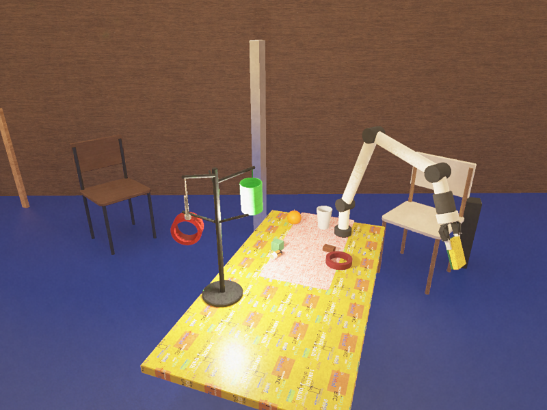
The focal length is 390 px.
Q1. Say the depth of the sponge located at (456,253).
A1. Approx. 1.29 metres

Q2. Estimate the distance between the camera and the block located at (277,244).
A2. Approx. 1.62 metres

Q3. depth from camera for the point at (246,242)
A3. Approx. 1.71 metres

Q4. i need the depth for the point at (442,158)
A4. Approx. 2.71 metres

Q5. Give me the range from the camera to the point at (453,265).
A5. Approx. 1.30 metres

Q6. How far away from the viewer does the point at (133,367) sit?
A6. Approx. 2.08 metres

Q7. Give me the range from the camera to the point at (342,217).
A7. Approx. 1.73 metres

